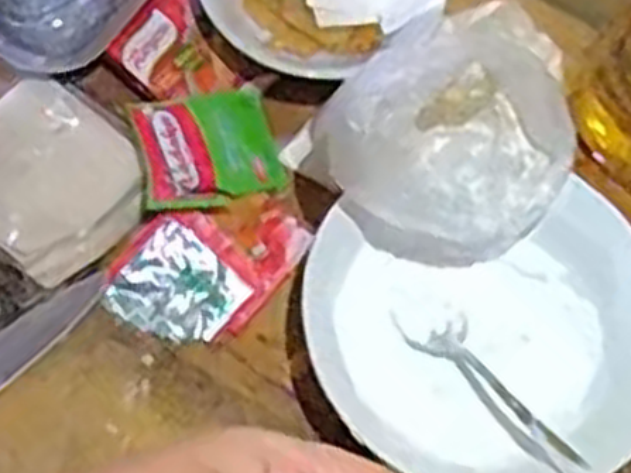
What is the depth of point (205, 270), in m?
0.622
